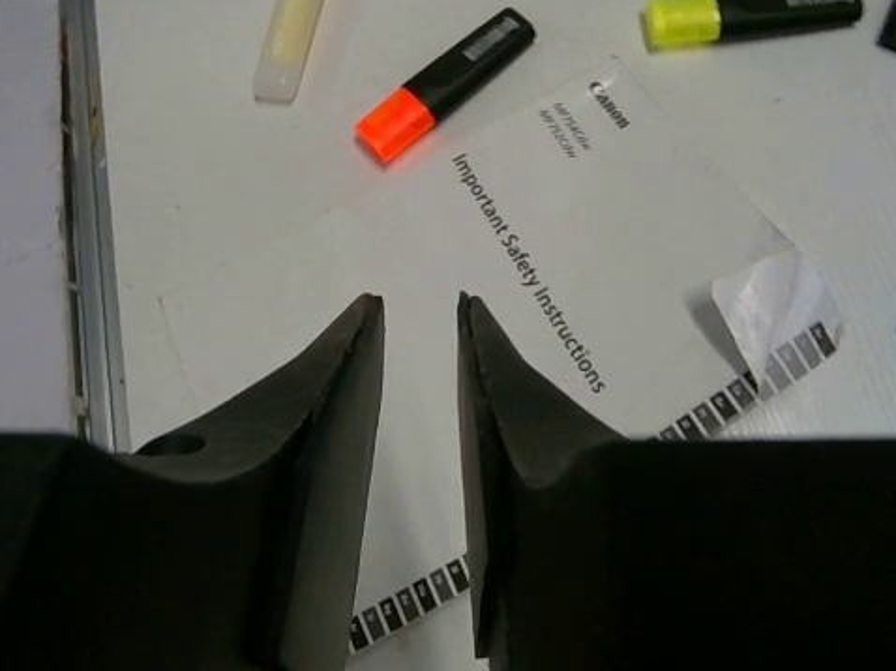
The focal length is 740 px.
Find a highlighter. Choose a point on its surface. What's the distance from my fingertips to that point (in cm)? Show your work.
Where the fingertips would meet: pixel (419, 314), depth ≈ 14.9 cm
Highlighter: pixel (415, 109), depth ≈ 36.5 cm
Ahead = object depth - fingertip depth = 36.5 - 14.9 = 21.6 cm
Right of the fingertips ≈ -1.1 cm
Down from the fingertips ≈ -7.7 cm
Straight-line distance = √(ahead² + right² + down²) = √(21.6² + (-1.1)² + (-7.7)²) = 23.0 cm
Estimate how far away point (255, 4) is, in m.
0.42
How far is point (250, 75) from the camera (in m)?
0.40
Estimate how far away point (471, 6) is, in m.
0.40
